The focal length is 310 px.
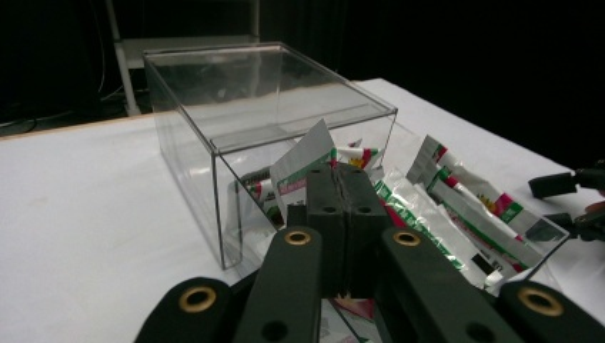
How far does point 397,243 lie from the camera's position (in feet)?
0.23

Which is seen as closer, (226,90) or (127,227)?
(127,227)

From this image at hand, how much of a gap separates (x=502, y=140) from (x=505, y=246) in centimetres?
36.7

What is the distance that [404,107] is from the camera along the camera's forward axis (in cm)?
53.8

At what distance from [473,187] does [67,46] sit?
5.157 feet

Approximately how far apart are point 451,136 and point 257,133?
0.961 ft

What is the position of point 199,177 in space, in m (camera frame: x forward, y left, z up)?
(0.222, 0.074, -0.004)

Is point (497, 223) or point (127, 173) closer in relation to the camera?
point (497, 223)

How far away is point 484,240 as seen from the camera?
7.42 inches

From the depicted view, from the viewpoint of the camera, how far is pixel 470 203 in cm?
19.1

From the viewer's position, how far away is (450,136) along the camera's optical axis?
18.53 inches

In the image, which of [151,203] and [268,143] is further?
[151,203]

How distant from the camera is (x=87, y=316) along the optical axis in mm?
203

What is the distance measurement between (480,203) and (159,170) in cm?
29.8

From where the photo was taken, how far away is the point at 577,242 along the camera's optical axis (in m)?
0.31

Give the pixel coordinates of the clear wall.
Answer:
(187, 153)

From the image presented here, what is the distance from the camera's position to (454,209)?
0.20 metres

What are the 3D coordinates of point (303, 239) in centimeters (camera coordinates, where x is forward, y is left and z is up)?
(7.2, 0.0, -1.6)
